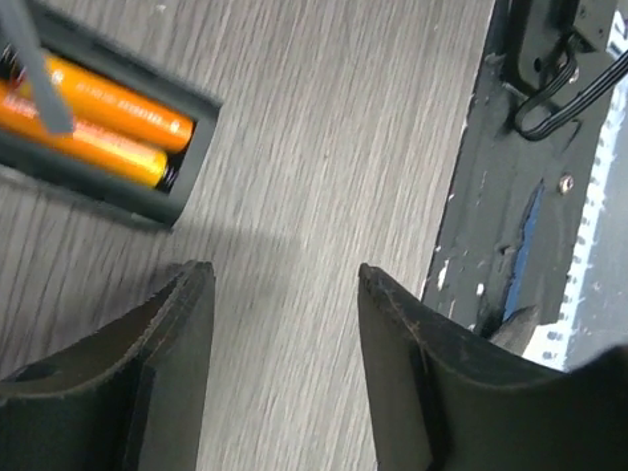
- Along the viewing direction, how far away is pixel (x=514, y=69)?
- roughly 0.225 m
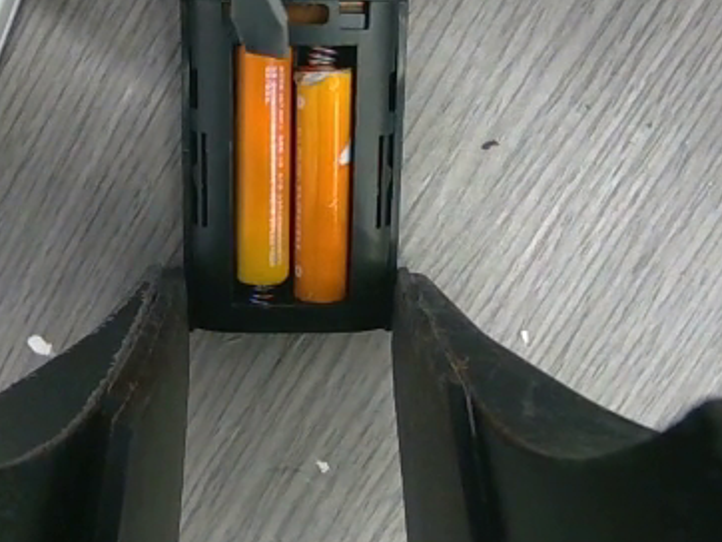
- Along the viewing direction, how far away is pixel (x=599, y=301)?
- roughly 0.163 m
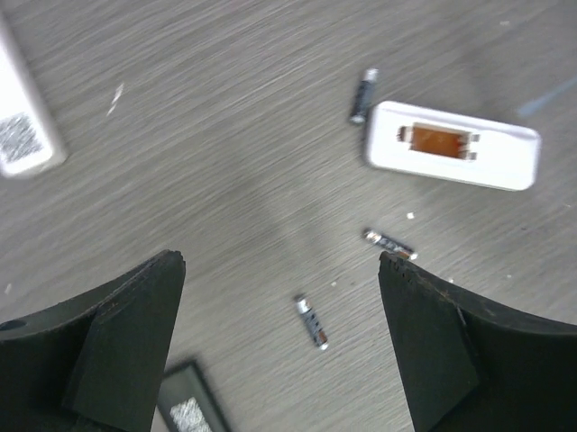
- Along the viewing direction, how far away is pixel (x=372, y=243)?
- roughly 0.275 m
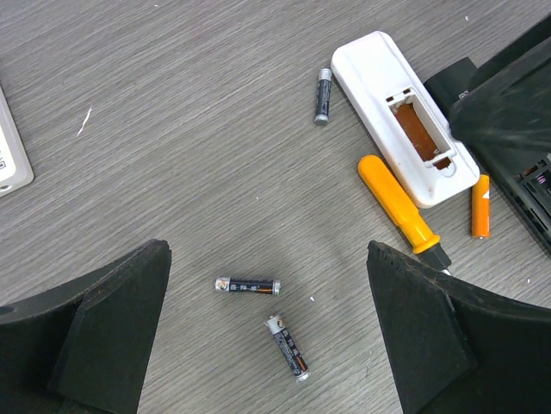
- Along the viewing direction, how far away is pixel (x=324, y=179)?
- roughly 0.240 m
